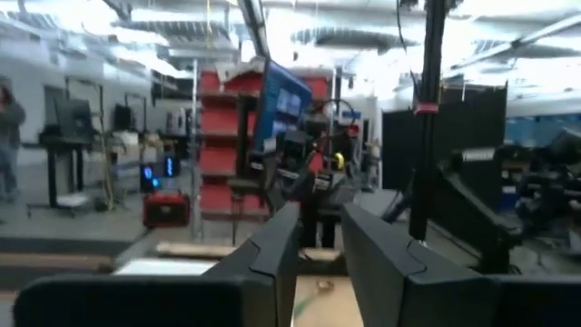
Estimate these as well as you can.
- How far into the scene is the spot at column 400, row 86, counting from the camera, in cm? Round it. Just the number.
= 507
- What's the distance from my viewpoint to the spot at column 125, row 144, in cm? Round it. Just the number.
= 449
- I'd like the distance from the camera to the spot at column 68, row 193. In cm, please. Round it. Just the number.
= 396
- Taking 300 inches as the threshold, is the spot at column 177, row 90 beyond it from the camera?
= No
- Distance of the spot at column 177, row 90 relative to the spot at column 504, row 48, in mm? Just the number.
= 5209
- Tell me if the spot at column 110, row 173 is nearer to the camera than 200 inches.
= Yes
